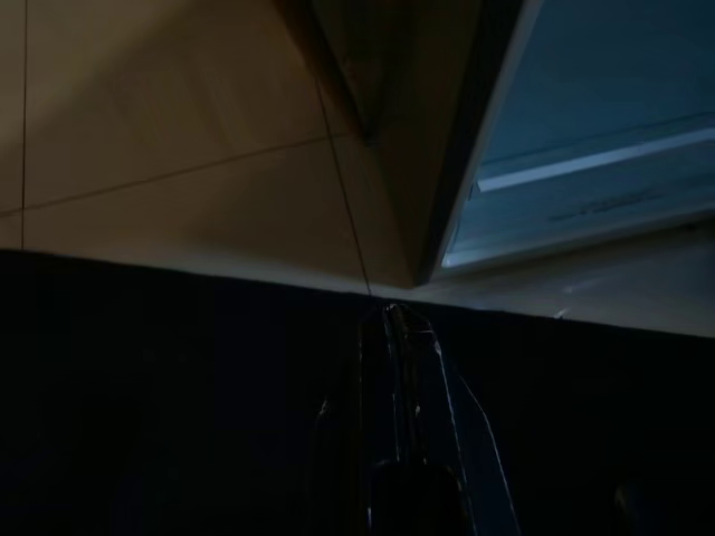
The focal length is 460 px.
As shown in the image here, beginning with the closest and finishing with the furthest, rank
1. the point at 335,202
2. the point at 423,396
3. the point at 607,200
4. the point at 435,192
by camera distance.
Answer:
the point at 423,396
the point at 435,192
the point at 607,200
the point at 335,202

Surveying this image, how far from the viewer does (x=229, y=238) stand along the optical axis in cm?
80.3

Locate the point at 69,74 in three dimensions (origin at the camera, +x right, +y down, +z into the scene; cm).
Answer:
(-59.0, -38.1, 90.6)

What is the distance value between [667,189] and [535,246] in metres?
0.179

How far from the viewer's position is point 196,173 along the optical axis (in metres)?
0.840

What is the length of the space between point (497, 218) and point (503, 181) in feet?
0.437

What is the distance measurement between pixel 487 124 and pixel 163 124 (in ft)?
2.405

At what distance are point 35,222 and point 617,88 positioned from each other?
94.8 cm

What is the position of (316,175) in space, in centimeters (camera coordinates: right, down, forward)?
(-8.7, -16.1, 82.4)

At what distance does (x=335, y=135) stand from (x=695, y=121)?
54.9cm

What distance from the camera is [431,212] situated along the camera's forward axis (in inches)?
18.31

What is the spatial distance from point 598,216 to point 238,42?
2.431 feet

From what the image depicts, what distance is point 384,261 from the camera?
2.504 ft

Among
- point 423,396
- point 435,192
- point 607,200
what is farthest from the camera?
point 607,200

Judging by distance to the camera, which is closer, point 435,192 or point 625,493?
point 435,192

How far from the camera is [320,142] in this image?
0.843 m

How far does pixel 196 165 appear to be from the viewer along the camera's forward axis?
844mm

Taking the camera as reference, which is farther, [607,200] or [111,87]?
[111,87]

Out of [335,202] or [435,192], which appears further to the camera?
[335,202]

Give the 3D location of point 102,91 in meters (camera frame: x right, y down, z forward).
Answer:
(-0.518, -0.343, 0.892)

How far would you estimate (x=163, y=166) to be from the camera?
84.7cm

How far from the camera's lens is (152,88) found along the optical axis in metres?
0.888

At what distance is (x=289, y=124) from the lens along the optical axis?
0.856 meters
